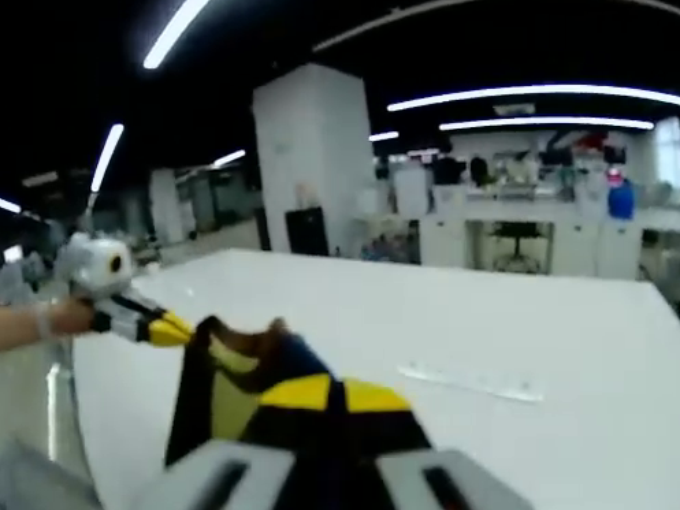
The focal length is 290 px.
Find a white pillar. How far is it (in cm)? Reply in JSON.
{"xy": [309, 114], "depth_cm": 275.0}
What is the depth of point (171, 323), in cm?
28.4
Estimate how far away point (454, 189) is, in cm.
227.5
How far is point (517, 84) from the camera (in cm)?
341.4
